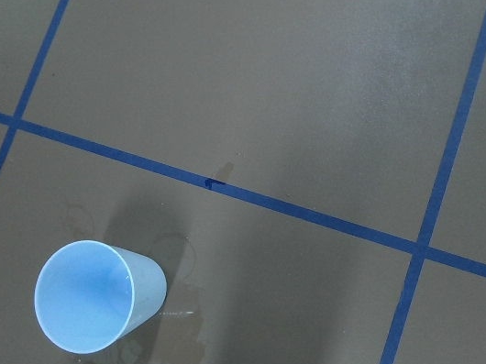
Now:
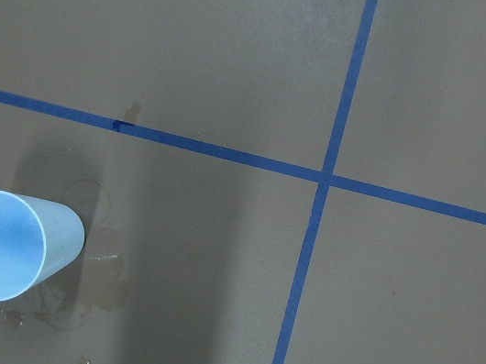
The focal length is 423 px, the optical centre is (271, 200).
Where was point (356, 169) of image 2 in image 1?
[455, 242]
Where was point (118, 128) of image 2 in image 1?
[210, 186]
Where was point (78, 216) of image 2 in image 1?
[162, 271]
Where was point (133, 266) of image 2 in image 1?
[211, 327]
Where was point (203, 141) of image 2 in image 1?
[292, 203]
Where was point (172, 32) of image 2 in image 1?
[269, 96]
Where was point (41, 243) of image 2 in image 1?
[128, 295]
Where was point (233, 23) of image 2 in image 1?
[329, 89]
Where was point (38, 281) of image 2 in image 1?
[122, 334]
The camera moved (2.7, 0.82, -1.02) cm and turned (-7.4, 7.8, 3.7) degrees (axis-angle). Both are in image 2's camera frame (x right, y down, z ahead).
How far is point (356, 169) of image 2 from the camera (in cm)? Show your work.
Match in image 1: (455, 242)
Lens distortion: small
Corrected for the turn = (455, 242) rotated by (7.4, -7.8, -3.7) degrees = (390, 177)
Disparity in x = 390 - 356 = 34 px
Pixels from centre = 390 - 271 = 119 px
Depth = (focal length * move right - pixels from centre * move ahead) / disparity = (423 * 2.7 - 119 * (-1.02)) / 34 = (1142.1 - (-121.38)) / 34 = 1263.48 / 34 = 37.2 cm
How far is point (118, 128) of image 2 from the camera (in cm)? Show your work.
Match in image 1: (210, 186)
Lens distortion: small
Corrected for the turn = (210, 186) rotated by (7.4, -7.8, -3.7) degrees = (146, 136)
Disparity in x = 146 - 118 = 28 px
Pixels from centre = 146 - 271 = -125 px
Depth = (focal length * move right - pixels from centre * move ahead) / disparity = (423 * 2.7 - (-125) * (-1.02)) / 28 = (1142.1 - 127.5) / 28 = 1014.6 / 28 = 36.2 cm
